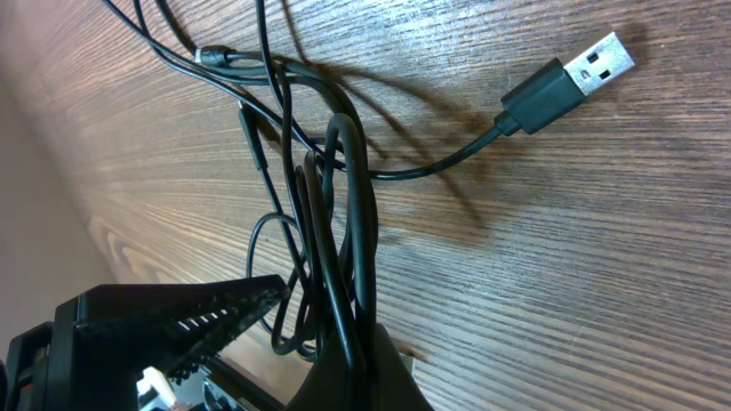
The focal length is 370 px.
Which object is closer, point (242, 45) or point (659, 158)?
point (659, 158)

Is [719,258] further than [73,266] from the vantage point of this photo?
No

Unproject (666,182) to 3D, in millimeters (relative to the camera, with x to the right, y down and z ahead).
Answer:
(83, -6, 100)

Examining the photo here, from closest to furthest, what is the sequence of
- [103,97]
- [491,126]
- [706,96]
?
1. [706,96]
2. [491,126]
3. [103,97]

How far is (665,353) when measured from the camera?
119 mm

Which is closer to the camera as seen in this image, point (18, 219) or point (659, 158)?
point (659, 158)

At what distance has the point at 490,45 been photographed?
0.113 metres

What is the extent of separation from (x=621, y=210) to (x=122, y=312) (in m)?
0.180

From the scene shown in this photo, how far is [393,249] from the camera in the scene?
0.594ft

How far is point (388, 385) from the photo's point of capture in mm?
62

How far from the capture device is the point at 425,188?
153 millimetres

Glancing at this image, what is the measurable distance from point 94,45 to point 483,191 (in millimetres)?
344

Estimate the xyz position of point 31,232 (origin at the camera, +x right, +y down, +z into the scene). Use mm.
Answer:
(-590, 50, 655)

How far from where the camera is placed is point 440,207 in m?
0.152

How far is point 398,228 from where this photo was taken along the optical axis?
0.173 meters

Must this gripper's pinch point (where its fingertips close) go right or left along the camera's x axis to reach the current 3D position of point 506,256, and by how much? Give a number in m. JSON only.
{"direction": "right", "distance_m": 0.056}

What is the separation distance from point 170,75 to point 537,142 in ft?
0.772

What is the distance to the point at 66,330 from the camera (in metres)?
0.139

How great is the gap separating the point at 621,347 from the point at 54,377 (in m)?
0.198

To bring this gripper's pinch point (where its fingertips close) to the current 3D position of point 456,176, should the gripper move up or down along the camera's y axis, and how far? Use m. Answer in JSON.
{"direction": "up", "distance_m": 0.045}

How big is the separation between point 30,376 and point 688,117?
0.220 m

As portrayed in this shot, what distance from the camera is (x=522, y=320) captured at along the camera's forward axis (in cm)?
15.0

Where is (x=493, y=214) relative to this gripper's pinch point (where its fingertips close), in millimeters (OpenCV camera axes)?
(49, -31, 43)

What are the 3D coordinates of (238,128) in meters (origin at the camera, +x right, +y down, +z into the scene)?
(-0.074, -0.046, 0.222)

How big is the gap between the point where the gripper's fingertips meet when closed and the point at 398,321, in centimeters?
11.5

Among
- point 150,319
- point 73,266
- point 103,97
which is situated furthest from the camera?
point 73,266

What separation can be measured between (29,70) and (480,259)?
2.017 ft
